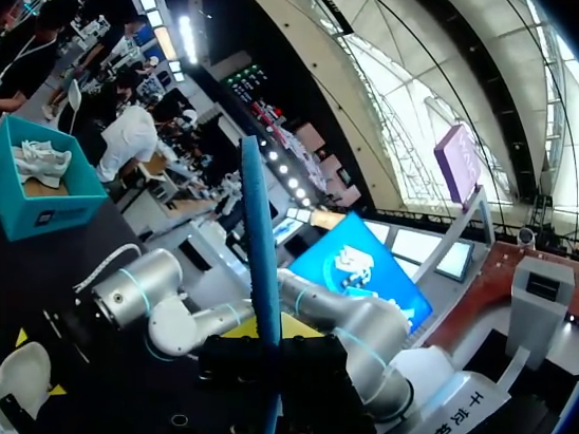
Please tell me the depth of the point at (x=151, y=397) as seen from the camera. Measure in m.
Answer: 0.32
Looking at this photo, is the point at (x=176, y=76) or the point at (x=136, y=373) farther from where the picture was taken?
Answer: point at (x=176, y=76)
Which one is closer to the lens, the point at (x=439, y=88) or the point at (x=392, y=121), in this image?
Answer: point at (x=439, y=88)
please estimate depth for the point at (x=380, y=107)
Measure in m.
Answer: 5.20
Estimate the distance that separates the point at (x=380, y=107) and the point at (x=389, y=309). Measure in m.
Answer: 6.26
